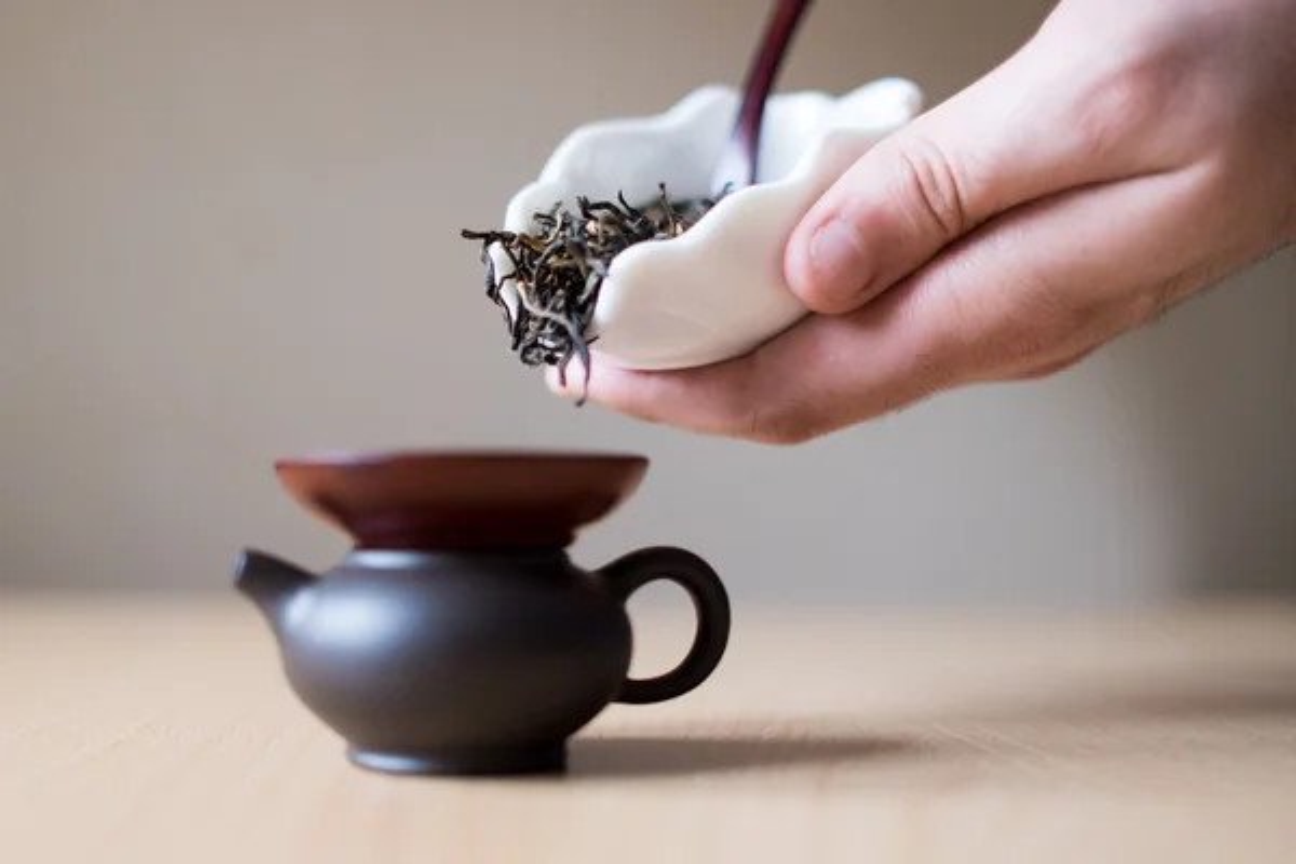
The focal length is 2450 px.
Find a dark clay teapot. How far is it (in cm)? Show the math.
Position in the image: (469, 605)
Opposite edges: (236, 584), (729, 614)
Apparent span = √((729 − 236)² + (614 − 584)²) = 494 px
True span ≈ 10.6 cm
Depth = focal length × true span ÷ apparent span = 2450 × 10.6 ÷ 494 = 52.6 cm
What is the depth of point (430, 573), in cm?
52.9
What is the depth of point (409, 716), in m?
0.524
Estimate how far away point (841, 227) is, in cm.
62.1
